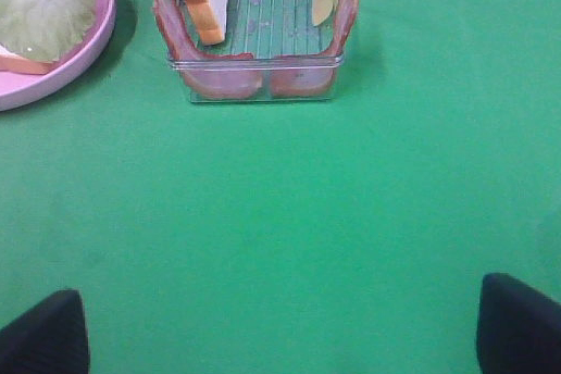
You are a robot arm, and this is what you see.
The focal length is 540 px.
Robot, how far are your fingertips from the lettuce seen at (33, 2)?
15.8 inches
